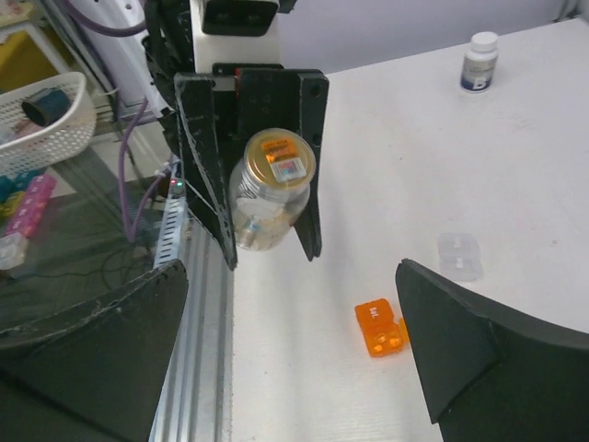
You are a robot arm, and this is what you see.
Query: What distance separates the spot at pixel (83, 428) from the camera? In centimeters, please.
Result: Maybe 7.8 centimeters.
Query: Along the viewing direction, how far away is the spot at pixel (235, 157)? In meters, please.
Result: Estimated at 0.265 meters.
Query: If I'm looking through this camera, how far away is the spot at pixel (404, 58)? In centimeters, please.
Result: It's about 73.6 centimeters away.
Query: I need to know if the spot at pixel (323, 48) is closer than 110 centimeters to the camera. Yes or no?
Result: yes
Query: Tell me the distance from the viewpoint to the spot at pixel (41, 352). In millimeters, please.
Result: Around 63 millimeters.
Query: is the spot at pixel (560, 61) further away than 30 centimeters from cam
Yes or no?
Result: yes
